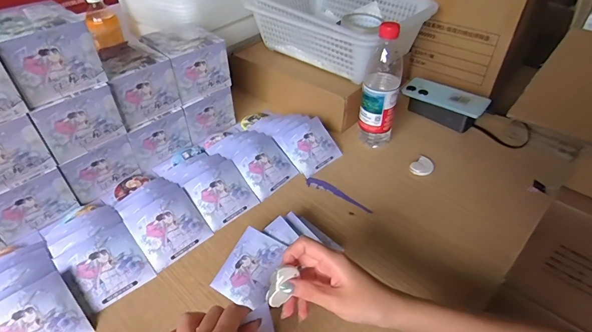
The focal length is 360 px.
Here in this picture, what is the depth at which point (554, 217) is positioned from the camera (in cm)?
74.3

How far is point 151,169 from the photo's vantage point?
64.1 centimetres

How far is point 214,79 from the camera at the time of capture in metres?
0.659

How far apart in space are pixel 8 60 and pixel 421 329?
0.548 meters

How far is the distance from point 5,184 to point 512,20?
87.6cm

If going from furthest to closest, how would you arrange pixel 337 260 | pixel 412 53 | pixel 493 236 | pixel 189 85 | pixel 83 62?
pixel 412 53 > pixel 189 85 > pixel 493 236 > pixel 83 62 > pixel 337 260

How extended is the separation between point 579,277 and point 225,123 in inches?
32.08

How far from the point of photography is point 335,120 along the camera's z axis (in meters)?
0.725

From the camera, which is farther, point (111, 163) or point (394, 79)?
point (394, 79)

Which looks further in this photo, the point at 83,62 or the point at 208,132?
the point at 208,132

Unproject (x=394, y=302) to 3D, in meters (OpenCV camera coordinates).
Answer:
(0.096, 0.133, 0.354)

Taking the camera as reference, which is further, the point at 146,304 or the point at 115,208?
the point at 115,208

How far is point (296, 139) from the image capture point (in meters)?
0.637

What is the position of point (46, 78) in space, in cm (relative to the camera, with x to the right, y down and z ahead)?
(-31.9, -11.3, 46.6)

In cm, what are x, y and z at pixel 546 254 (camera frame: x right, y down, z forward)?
(55.0, 19.4, 79.9)

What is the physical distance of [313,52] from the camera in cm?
72.0

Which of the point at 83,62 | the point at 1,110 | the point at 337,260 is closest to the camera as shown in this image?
the point at 337,260

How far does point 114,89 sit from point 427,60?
65.9cm

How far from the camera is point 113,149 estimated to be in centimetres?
58.0

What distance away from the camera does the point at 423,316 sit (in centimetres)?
35.7

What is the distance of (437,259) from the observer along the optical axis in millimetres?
512

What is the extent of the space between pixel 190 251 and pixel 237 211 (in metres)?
0.092

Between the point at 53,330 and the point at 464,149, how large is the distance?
0.684 metres
